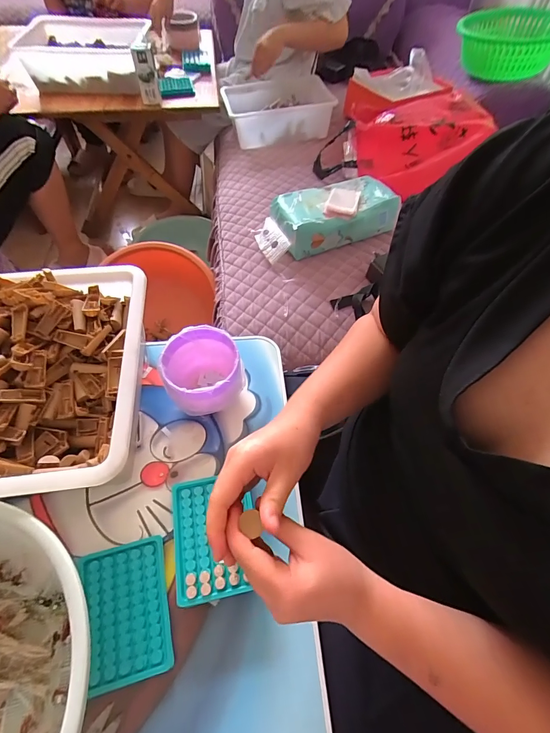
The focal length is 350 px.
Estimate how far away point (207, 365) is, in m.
0.47
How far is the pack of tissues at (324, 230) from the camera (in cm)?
82.9
